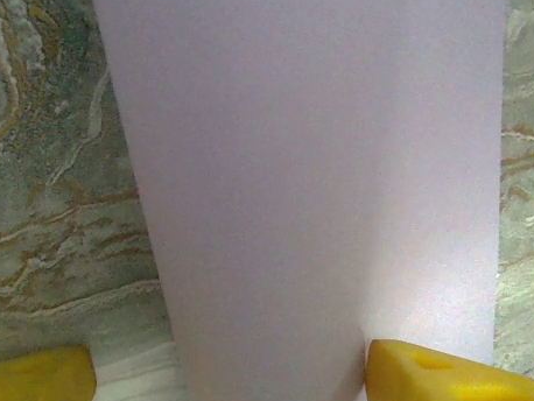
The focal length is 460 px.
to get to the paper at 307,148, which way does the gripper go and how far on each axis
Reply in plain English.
Should be 1.4cm right, 4.5cm up and 0.7cm forward.

